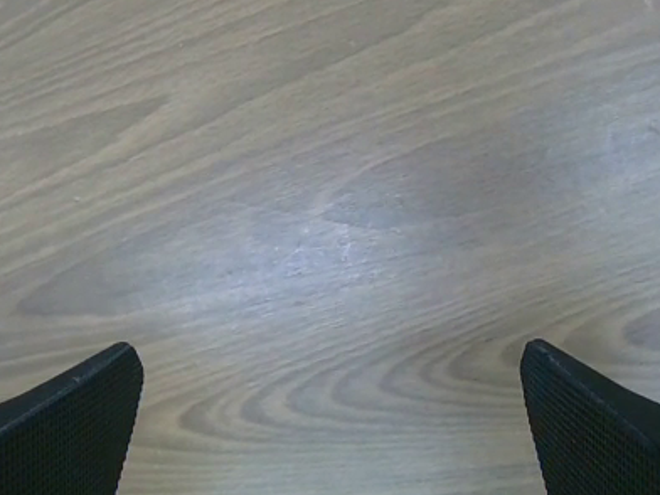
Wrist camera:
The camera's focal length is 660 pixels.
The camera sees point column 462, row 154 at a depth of 24.0 cm.
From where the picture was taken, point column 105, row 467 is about 12.9 cm away.
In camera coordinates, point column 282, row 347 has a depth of 26.3 cm.
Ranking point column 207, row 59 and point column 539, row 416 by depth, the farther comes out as point column 207, row 59.
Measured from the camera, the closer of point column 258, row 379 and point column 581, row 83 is point column 581, row 83.
